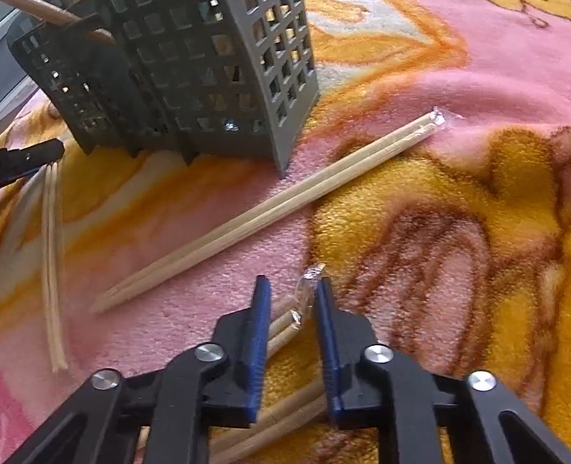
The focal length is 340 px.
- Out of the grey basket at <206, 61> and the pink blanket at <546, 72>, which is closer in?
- The grey basket
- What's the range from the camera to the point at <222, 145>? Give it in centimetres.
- 17.0 cm
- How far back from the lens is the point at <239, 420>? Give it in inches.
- 2.7 in
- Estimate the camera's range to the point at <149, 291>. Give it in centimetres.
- 14.5 cm
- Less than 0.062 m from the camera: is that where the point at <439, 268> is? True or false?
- False
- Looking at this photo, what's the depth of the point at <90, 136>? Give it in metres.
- 0.212 m
